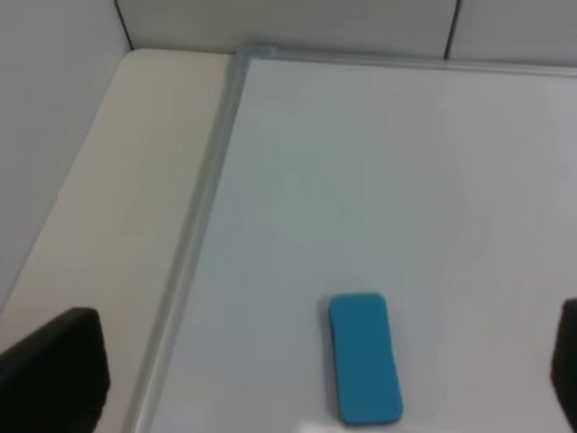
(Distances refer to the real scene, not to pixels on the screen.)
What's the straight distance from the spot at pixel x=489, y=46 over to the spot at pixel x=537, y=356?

~35.0 cm

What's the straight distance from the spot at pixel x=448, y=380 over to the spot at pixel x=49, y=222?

~38.0 cm

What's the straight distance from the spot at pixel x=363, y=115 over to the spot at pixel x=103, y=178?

~27.9 cm

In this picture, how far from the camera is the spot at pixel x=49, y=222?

~51.7 cm

